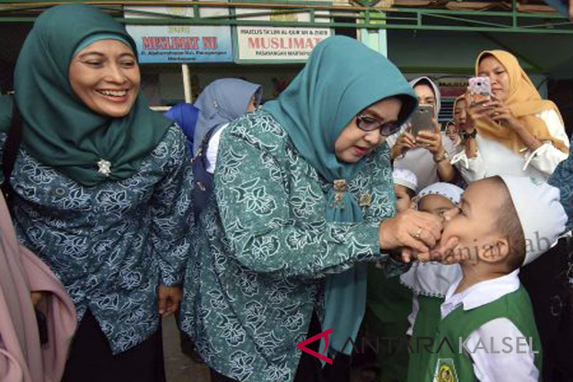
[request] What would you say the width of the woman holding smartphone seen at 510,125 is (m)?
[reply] 0.42 m.
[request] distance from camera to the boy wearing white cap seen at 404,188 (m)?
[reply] 1.82 m.
